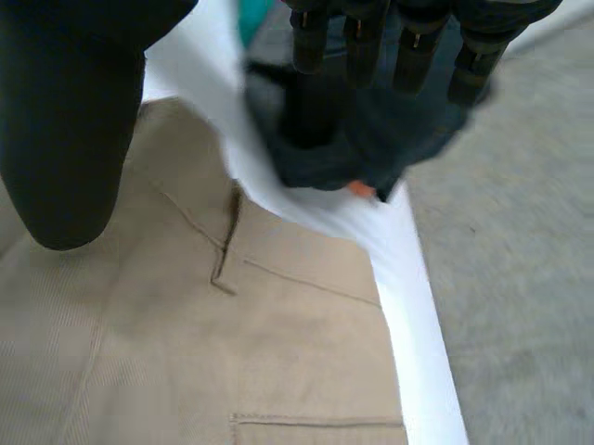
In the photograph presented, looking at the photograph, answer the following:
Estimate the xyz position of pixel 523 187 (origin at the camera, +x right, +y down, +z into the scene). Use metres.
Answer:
(0.410, -0.057, 0.646)

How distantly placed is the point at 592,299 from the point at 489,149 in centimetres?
32.2

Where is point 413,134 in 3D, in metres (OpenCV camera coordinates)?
(0.105, -0.074, 0.320)

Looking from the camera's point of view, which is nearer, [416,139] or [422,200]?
[416,139]

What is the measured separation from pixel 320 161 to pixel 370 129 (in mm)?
51

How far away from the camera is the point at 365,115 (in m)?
0.297

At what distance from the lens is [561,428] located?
48.9 centimetres

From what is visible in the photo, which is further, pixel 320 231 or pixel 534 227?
pixel 534 227

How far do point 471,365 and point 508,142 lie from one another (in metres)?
0.421

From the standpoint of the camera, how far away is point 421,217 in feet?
2.440

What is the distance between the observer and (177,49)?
0.965 ft

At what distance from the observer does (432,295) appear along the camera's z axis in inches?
26.18

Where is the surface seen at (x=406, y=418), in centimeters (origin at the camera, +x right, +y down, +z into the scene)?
(12.0, 21.2, 38.5)

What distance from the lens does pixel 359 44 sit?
12.5cm

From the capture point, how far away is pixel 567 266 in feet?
1.834

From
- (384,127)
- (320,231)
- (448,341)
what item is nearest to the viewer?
(384,127)

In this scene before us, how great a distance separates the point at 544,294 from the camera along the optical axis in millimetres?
563

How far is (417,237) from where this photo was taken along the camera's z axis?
0.726m

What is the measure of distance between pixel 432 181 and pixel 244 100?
54.1 centimetres

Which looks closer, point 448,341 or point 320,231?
point 320,231

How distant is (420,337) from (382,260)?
0.433ft

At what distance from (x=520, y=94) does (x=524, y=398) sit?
1.842 feet

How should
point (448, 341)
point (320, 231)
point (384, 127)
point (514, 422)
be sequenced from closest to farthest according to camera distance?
point (384, 127) → point (320, 231) → point (514, 422) → point (448, 341)
